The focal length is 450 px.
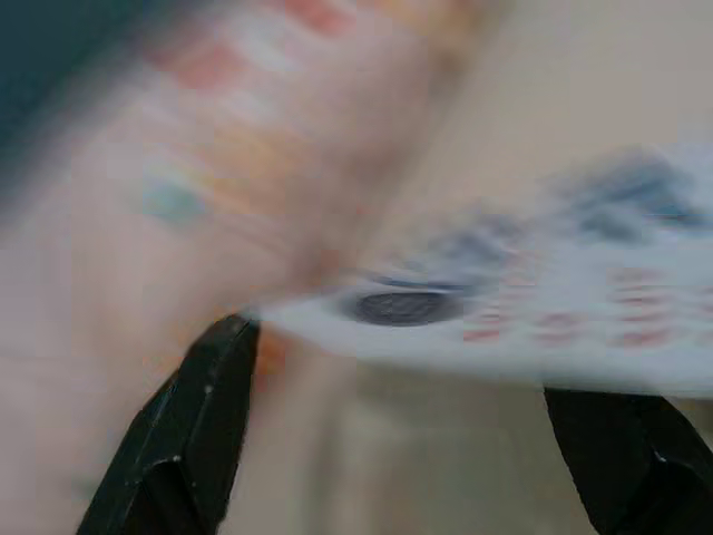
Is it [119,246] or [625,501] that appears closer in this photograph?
[625,501]

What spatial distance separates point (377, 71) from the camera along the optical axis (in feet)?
0.993

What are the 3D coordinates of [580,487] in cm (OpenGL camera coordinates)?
(4.0, -4.0, -8.1)

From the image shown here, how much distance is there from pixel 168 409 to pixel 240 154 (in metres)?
0.189

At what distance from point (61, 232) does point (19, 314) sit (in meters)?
0.042

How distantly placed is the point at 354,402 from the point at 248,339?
0.106m

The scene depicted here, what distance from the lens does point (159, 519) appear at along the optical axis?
0.066 meters

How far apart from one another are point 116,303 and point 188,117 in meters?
0.107

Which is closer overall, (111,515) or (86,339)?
(111,515)

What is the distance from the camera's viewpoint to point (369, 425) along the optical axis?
179 mm

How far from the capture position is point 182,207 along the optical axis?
22.1cm

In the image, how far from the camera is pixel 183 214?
0.221m

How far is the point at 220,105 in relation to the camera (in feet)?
0.814

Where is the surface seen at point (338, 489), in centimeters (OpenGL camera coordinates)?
(-0.7, -8.6, -17.0)

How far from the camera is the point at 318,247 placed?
268 millimetres

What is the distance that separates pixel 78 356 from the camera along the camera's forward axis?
0.597ft

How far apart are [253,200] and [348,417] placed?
0.399ft

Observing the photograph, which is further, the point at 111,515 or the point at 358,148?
the point at 358,148

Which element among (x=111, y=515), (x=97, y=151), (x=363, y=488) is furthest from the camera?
(x=97, y=151)

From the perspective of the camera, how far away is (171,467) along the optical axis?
6.6 centimetres

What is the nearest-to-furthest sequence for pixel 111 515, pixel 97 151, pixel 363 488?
1. pixel 111 515
2. pixel 363 488
3. pixel 97 151

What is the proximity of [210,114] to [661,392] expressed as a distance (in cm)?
23.8

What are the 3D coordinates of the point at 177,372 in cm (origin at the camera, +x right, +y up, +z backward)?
(-3.2, -2.0, -8.0)
